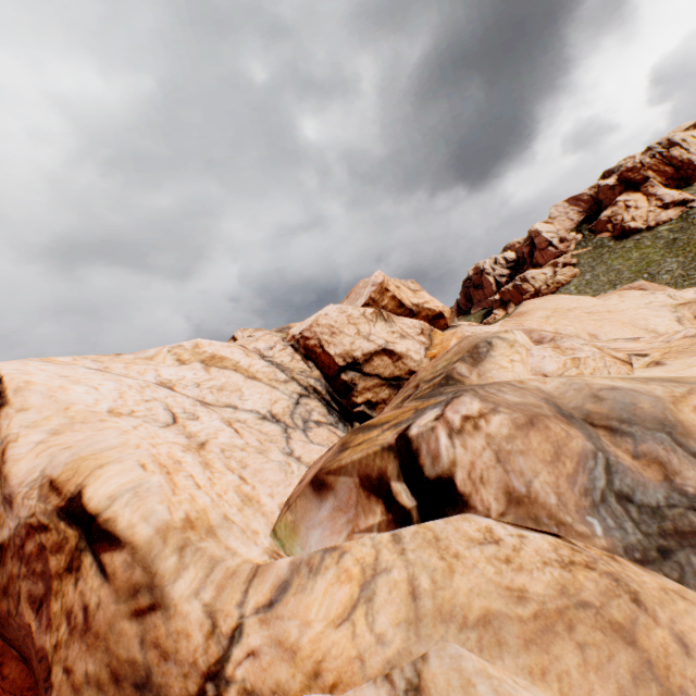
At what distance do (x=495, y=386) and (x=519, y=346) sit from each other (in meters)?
5.32

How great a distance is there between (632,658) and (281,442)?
37.3ft

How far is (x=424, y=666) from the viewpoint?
4.74 meters

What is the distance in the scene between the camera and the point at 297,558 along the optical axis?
6.17m

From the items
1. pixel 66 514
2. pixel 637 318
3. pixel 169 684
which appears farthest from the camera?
pixel 637 318

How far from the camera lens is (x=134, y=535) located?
6.20m

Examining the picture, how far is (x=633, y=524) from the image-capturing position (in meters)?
6.71

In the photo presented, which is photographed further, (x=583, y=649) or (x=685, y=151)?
(x=685, y=151)

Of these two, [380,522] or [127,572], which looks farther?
[380,522]

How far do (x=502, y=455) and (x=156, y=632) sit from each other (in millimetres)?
6824

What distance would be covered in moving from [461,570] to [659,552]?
373 cm

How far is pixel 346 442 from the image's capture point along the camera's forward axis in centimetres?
927

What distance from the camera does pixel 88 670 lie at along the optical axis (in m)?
5.88

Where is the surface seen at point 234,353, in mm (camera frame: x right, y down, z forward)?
(-5893, 310, 18047)

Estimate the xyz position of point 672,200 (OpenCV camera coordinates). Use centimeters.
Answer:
(5722, -2598, 6134)

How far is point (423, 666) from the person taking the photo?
4.75 meters

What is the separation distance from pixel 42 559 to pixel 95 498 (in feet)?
5.18

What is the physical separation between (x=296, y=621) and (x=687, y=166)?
308 feet

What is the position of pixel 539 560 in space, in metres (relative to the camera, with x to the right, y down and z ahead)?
(3.24, 3.59, 5.87)

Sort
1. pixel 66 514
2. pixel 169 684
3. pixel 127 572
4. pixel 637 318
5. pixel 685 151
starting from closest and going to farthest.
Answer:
pixel 169 684
pixel 127 572
pixel 66 514
pixel 637 318
pixel 685 151

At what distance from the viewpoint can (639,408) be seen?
8.41 metres

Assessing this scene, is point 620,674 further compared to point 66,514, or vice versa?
point 66,514

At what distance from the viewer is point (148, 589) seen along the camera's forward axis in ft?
18.7
